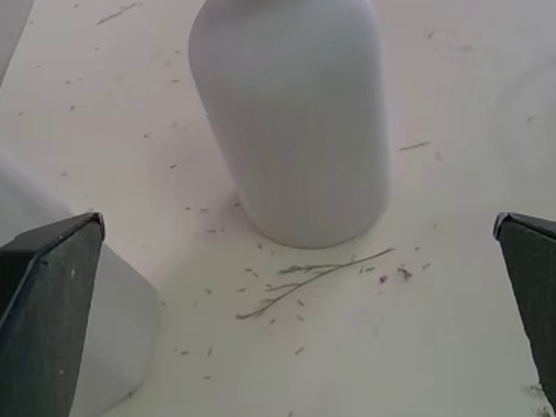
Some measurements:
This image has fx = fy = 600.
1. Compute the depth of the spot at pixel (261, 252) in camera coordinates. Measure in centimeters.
Around 29 cm
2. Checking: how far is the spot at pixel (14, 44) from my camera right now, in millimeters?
Around 465 mm
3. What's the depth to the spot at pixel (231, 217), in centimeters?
Around 31 cm
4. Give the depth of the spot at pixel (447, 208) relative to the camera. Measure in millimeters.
Around 286 mm
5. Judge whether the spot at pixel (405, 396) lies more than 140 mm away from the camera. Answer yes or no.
Yes
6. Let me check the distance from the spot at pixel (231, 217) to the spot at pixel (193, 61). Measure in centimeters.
Around 10 cm
